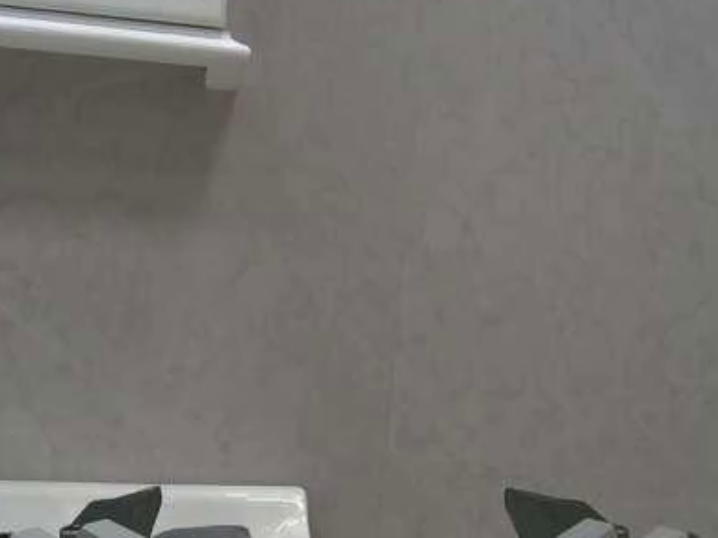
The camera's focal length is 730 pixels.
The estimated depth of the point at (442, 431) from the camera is 71.8cm.
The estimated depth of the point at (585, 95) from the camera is 72.8cm.
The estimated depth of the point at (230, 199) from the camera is 65.8cm.
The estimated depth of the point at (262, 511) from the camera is 64.8cm.
